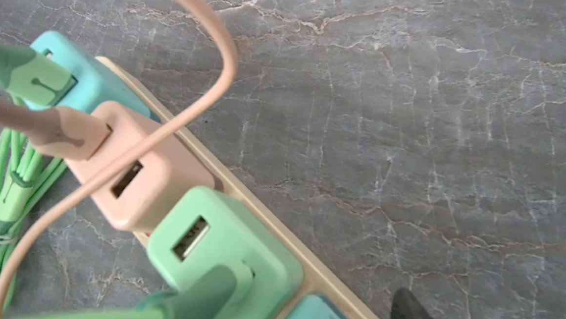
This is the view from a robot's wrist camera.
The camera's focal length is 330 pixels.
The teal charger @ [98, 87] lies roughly 10 centimeters from the fingertips.
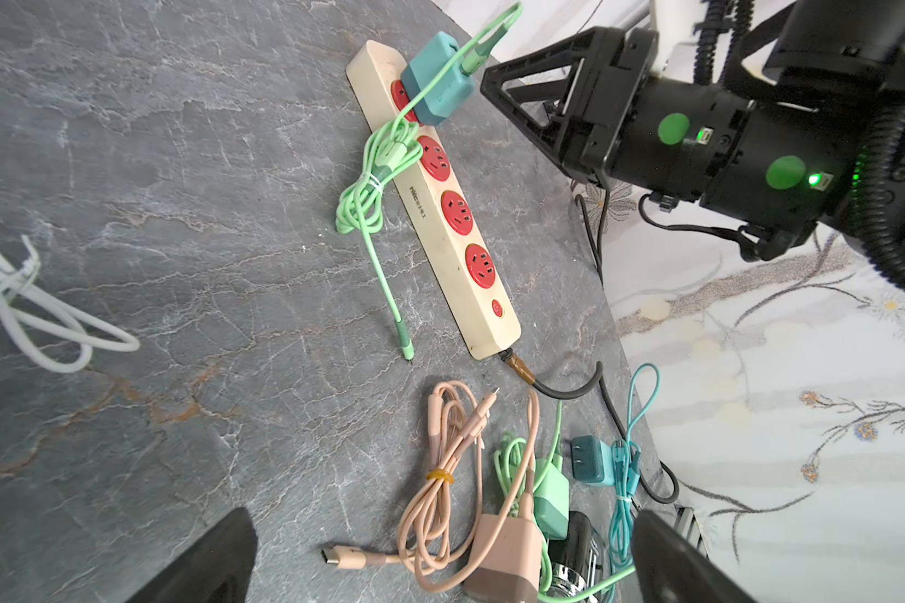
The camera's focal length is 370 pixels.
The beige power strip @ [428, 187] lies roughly 23 centimeters from the fingertips.
